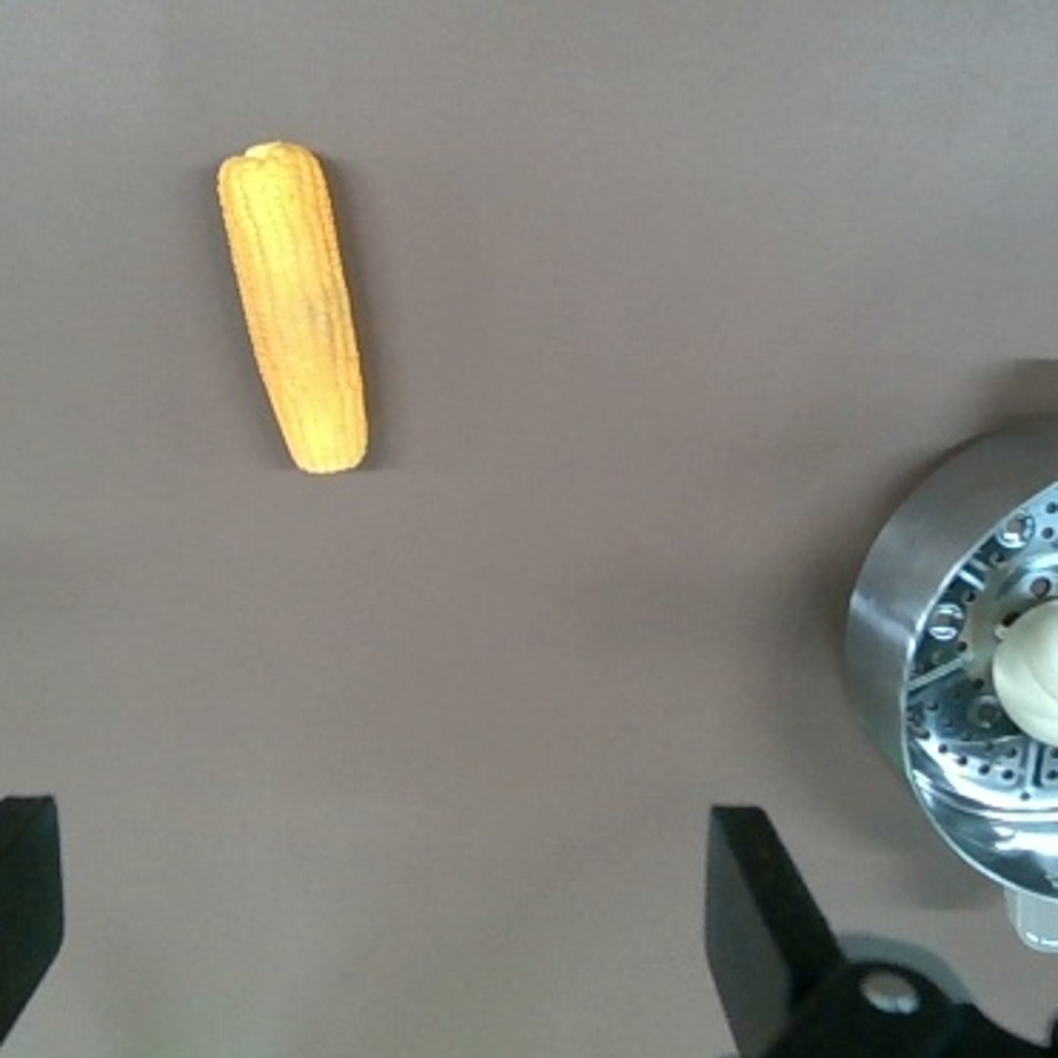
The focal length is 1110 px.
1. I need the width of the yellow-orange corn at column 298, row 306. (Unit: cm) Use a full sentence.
The breadth of the yellow-orange corn at column 298, row 306 is about 4.8 cm.
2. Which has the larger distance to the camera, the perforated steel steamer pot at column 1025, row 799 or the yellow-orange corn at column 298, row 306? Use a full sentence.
Of the perforated steel steamer pot at column 1025, row 799 and the yellow-orange corn at column 298, row 306, the more distant from the viewpoint is the perforated steel steamer pot.
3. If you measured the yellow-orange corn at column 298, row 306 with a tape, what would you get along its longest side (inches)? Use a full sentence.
From one end to the other, the yellow-orange corn at column 298, row 306 is roughly 6.1 in.
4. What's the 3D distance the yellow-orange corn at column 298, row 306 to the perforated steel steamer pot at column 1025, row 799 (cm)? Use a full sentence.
Going straight from the yellow-orange corn at column 298, row 306 to the perforated steel steamer pot at column 1025, row 799 covers 48.4 cm.
